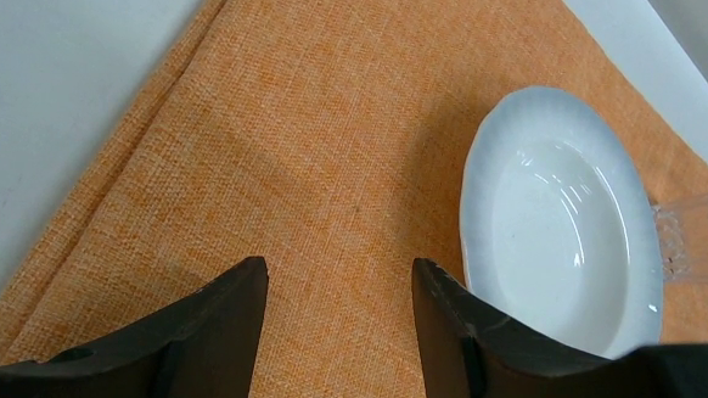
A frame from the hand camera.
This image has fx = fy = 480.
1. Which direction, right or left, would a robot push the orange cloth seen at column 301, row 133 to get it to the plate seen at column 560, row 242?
right
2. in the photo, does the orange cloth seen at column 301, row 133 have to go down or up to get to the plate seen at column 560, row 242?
down
